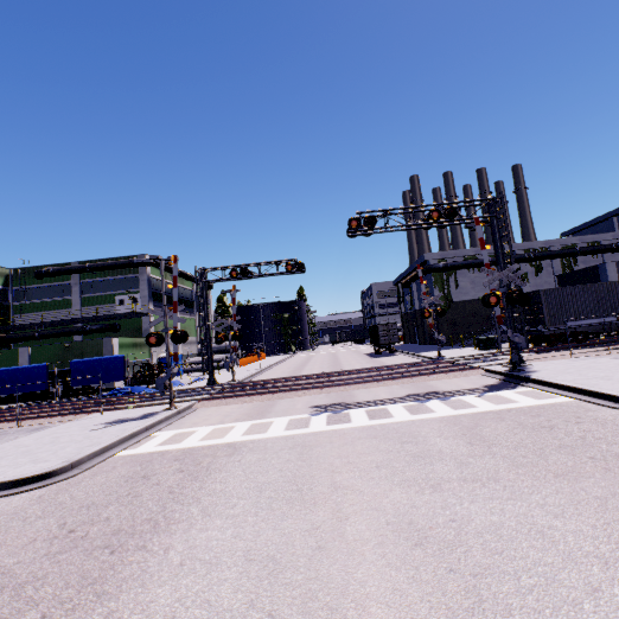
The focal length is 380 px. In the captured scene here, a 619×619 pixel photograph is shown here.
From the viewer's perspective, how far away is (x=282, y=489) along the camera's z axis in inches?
302

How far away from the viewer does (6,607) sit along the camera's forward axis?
16.8 feet

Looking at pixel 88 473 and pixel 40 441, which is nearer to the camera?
pixel 88 473

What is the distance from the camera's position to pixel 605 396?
35.3 feet

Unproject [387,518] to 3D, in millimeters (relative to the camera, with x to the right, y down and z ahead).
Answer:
(1216, 3213, 5878)

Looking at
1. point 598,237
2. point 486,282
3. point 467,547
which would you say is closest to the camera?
point 467,547

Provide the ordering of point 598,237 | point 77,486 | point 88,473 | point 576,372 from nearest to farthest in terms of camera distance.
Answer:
point 77,486 < point 88,473 < point 576,372 < point 598,237

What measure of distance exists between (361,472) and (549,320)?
2251 cm

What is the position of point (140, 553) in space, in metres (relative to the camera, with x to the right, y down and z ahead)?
(-2.49, 3.63, 5.98)

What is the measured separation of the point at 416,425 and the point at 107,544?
7.92 m

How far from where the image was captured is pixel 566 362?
59.2 ft

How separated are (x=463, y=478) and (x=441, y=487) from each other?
0.56 meters

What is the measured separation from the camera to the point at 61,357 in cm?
3857

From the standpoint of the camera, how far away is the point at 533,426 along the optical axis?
9.45 m

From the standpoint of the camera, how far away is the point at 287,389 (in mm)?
20725

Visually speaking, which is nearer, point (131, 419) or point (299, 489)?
point (299, 489)

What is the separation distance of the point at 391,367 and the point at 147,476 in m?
19.7

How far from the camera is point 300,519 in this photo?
20.6 feet

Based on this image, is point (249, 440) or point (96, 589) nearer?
point (96, 589)

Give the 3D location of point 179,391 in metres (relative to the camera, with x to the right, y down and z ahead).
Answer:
(-8.87, 5.67, 27.16)

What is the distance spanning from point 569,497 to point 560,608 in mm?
2586

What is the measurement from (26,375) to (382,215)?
1123 inches

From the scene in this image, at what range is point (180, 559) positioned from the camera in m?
5.63
